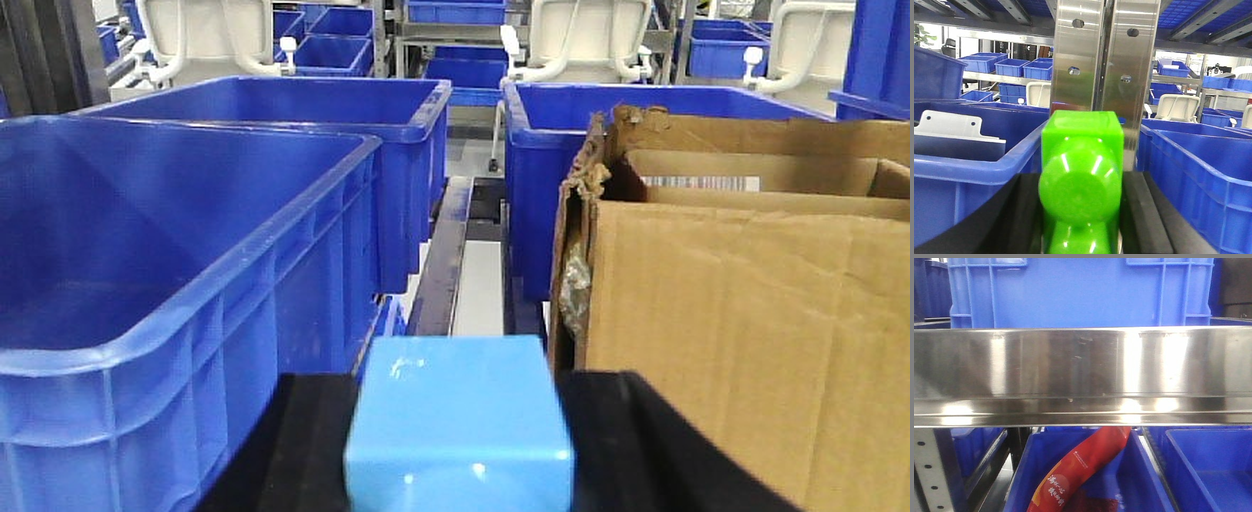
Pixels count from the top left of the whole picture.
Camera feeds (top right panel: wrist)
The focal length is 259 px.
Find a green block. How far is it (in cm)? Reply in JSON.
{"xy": [1082, 159], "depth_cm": 8.7}
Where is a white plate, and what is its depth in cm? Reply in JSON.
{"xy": [951, 124], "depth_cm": 22.6}
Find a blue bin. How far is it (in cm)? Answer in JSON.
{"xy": [978, 164], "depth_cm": 20.4}
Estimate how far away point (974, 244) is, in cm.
6.7
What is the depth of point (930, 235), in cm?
22.1
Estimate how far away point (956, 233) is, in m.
0.070
